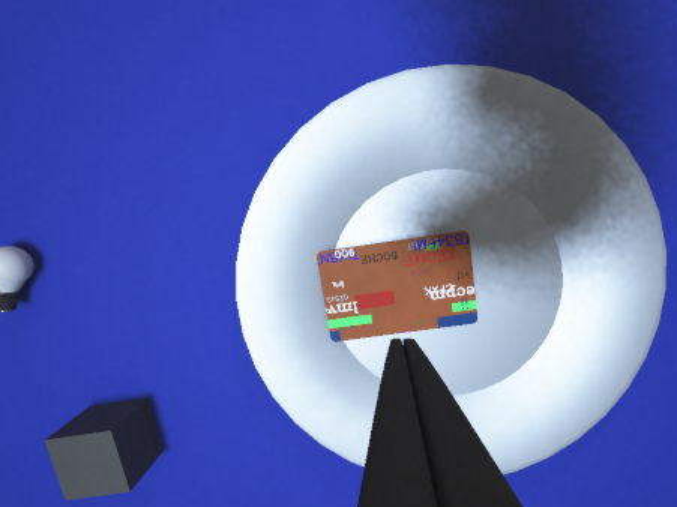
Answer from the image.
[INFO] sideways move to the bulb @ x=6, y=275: 20.9 centimeters to the left.
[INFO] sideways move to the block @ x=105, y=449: 15.5 centimeters to the left.
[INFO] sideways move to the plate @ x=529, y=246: 8.0 centimeters to the right.
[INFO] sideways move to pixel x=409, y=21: 1.1 centimeters to the right.
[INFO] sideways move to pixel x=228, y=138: 8.8 centimeters to the left.
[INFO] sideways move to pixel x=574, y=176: 9.8 centimeters to the right.
